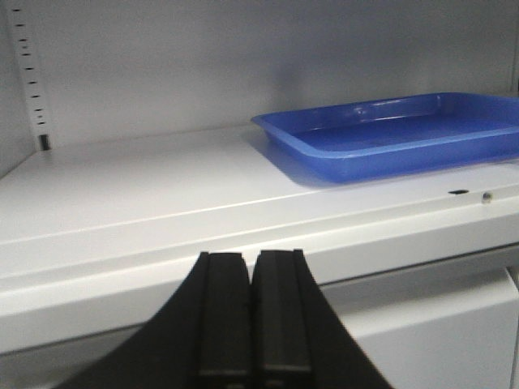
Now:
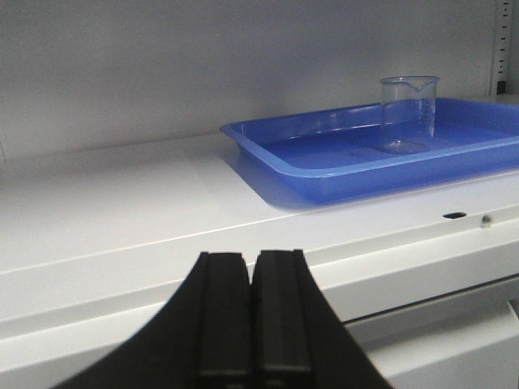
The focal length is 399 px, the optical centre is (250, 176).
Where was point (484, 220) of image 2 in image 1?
[485, 197]
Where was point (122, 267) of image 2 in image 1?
[172, 226]
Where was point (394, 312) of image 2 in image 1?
[400, 270]
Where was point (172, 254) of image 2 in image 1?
[212, 217]
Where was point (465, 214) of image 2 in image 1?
[467, 191]
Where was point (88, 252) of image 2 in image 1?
[142, 215]
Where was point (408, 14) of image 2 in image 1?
[431, 15]
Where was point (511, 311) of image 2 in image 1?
[508, 277]
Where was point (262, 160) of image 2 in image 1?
[289, 144]
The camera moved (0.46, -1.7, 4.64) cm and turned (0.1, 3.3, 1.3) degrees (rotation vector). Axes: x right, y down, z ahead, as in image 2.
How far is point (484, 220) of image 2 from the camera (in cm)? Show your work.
Match in image 1: (485, 197)
Lens distortion: small
With the camera's turn undone = (485, 197) rotated by (-0.1, -3.3, -1.3) degrees = (455, 192)
Shift in x = 455 − 484 = -29 px
Pixels from centre = 455 − 250 = 205 px
Depth = (focal length × move right − pixels from centre × move ahead) / shift = (399 × 0.46 − 205 × 4.64) / (-29) = (183.54 − 951.2) / (-29) = -767.66 / (-29) = 26.5 cm
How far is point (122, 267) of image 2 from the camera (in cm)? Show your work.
Match in image 1: (172, 226)
Lens distortion: small
With the camera's turn undone = (172, 226) rotated by (-0.1, -3.3, -1.3) degrees = (149, 229)
Shift in y = 229 − 267 = -38 px
Pixels from centre = 229 − 176 = 53 px
Depth = (focal length × move down − pixels from centre × move ahead) / shift = (399 × (-1.7) − 53 × 4.64) / (-38) = (-678.3 − 245.92) / (-38) = -924.22 / (-38) = 24.3 cm
